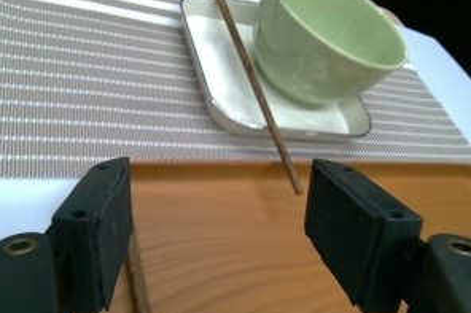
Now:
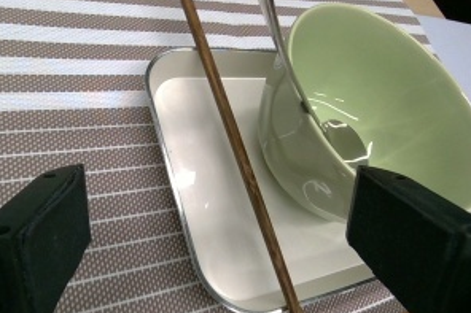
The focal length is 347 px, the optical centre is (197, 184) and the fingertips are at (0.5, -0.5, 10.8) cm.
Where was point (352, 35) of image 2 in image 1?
out of view
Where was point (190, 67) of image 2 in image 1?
[209, 9]
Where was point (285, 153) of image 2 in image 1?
[276, 51]
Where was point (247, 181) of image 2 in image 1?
[248, 72]
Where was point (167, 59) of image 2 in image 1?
out of view
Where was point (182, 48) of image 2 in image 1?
out of view
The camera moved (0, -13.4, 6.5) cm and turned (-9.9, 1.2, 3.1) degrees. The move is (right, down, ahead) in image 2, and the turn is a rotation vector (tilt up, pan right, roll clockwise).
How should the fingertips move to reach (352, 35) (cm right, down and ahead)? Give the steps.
Same point in image 1: out of view, so can't triangulate
Estimated depth ~ 19.6 cm
Right of the camera = (x - centre x) * depth / focal length = (352 - 197) * 19.6 / 347 = 8.8 cm
Down from the camera = (y - centre y) * depth / focal length = (35 - 184) * 19.6 / 347 = -8.4 cm
Offset = (right, down, depth) - fingertips = (8.8, -8.4, 19.6) - (0.5, -0.5, 10.8) = (8.3, -7.9, 8.8) cm
Between the fingers? no
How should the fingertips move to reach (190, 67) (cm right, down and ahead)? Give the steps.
Same point in image 1: (209, 9)
Lens distortion: small
Without the rotation = (209, 9) rotated by (9.9, -1.2, -3.1) degrees = (190, -74)
Disparity in y = -74 - 67 = -141 px
Pixels from centre = -74 - 184 = -258 px
Depth = (focal length * move down - pixels from centre * move ahead) / disparity = (347 * (-13.4) - (-258) * 6.5) / (-141) = (-4649.8 - (-1677)) / (-141) = -2972.8 / (-141) = 21.1 cm
Right of the camera = (x - centre x) * depth / focal length = (190 - 197) * 21.1 / 347 = -0.4 cm
Down from the camera = (y - centre y) * depth / focal length = (67 - 184) * 21.1 / 347 = -7.1 cm
Offset = (right, down, depth) - fingertips = (-0.4, -7.1, 21.1) - (0.5, -0.5, 10.8) = (-0.9, -6.6, 10.3) cm
Between the fingers? no
